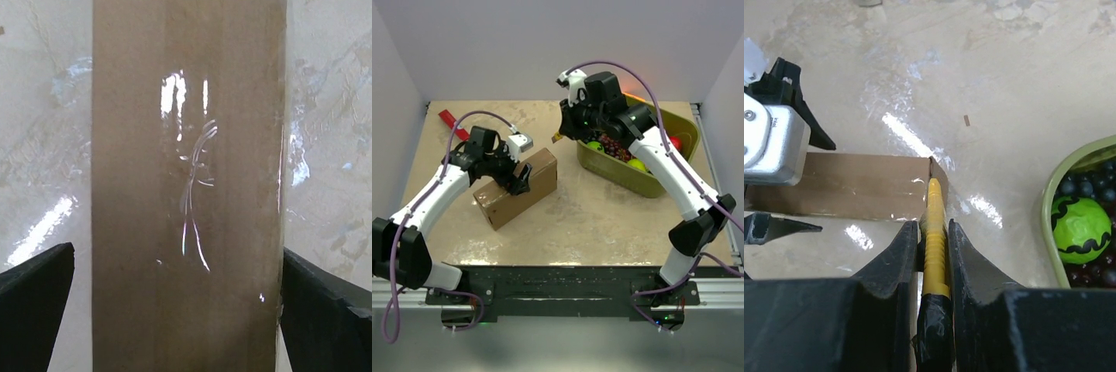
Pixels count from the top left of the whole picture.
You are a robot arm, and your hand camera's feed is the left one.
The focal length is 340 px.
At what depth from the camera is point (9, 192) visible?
27.0 cm

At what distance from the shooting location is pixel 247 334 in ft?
0.353

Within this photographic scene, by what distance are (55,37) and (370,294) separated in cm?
28.3

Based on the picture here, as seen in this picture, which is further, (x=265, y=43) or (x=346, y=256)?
(x=346, y=256)

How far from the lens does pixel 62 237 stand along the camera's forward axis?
278mm

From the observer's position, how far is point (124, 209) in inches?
4.11

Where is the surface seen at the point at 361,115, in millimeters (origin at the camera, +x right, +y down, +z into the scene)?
(167, -67, 315)

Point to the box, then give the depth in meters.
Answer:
[187,202], 0.105 meters

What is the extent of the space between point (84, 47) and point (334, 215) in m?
0.267

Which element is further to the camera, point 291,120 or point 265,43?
point 291,120

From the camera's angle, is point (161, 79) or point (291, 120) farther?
point (291, 120)

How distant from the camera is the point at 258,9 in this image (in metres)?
0.104

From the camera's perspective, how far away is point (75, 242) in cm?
27.9

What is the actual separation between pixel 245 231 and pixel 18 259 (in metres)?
0.233

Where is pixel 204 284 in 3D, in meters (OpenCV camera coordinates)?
(0.006, 0.032, 0.107)

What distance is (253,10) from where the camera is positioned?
0.104 m

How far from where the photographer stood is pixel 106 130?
0.103 m

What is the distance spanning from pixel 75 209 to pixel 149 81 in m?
0.200
